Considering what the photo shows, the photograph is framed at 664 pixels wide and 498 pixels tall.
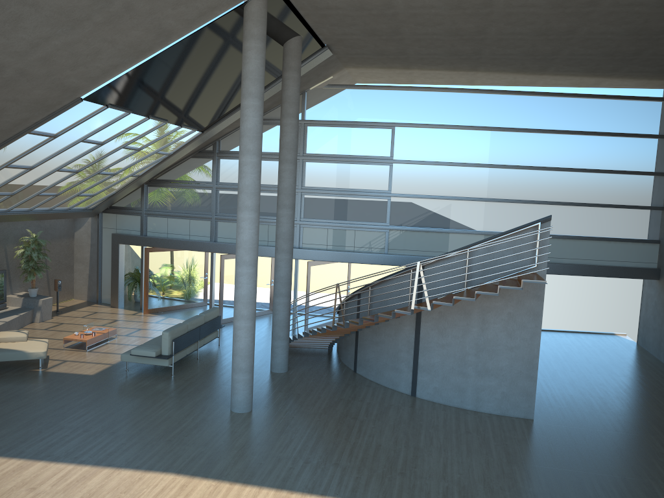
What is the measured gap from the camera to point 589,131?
15.1 meters

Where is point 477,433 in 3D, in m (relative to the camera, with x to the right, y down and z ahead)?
(2.41, 3.05, 9.51)

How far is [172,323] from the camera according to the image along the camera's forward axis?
52.4 feet

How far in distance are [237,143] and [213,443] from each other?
9.55m

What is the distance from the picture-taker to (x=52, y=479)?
290 inches

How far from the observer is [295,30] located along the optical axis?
440 inches

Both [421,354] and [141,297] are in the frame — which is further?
[141,297]

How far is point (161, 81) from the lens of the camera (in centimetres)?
1066

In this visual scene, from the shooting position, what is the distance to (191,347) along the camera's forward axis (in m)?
12.6

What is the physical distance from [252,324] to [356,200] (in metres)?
6.66

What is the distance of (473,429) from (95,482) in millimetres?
5873

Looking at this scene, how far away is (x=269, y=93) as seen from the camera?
14.0 metres

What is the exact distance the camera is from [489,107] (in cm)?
1512

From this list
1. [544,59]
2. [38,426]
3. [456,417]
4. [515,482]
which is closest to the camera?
[515,482]

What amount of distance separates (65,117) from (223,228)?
661 centimetres

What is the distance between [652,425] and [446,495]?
16.6 feet

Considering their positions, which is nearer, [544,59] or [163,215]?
[544,59]

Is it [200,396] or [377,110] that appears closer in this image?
[200,396]

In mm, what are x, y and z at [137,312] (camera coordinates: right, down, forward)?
(-5808, 1891, 17197)

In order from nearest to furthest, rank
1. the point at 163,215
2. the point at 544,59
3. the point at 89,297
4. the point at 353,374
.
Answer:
the point at 353,374, the point at 544,59, the point at 163,215, the point at 89,297

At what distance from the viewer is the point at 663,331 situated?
14.6 metres

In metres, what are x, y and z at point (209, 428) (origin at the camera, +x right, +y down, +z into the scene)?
(-1.96, 2.87, 9.16)

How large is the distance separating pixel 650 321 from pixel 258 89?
40.9ft
